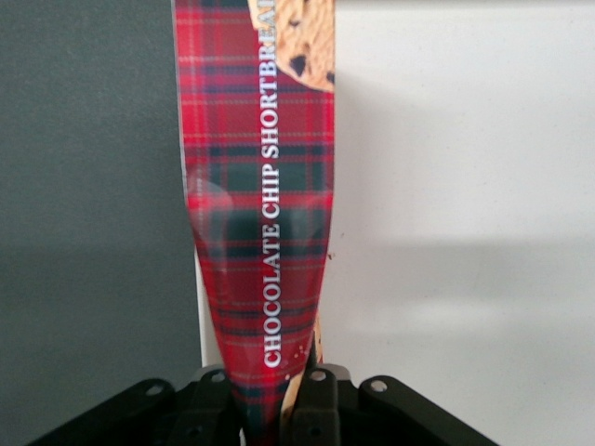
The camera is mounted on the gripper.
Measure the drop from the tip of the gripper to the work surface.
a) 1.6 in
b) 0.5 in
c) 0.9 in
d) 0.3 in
a) 1.6 in
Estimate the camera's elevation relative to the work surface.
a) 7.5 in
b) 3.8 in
a) 7.5 in
